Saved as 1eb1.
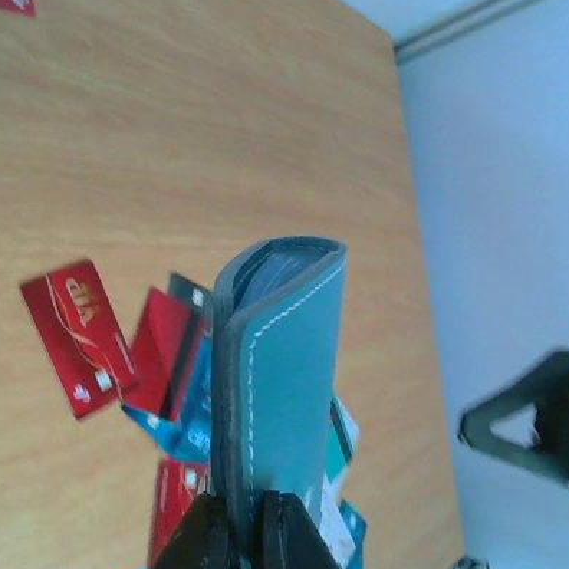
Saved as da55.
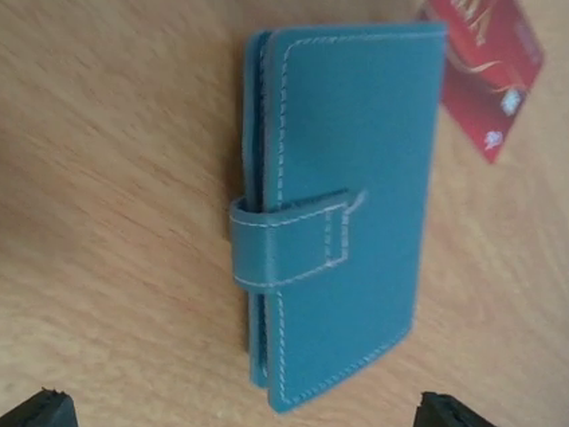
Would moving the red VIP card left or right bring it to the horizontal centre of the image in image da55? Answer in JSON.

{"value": "left"}

